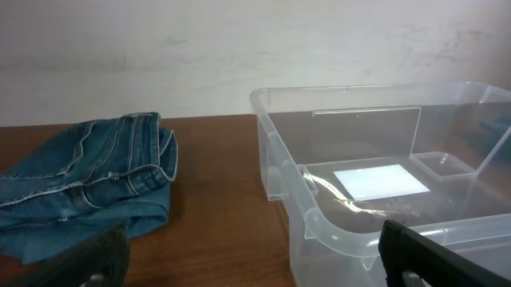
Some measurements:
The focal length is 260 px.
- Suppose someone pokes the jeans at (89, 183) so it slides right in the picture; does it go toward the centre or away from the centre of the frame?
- Toward the centre.
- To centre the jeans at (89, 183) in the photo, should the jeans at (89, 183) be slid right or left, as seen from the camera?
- Right.
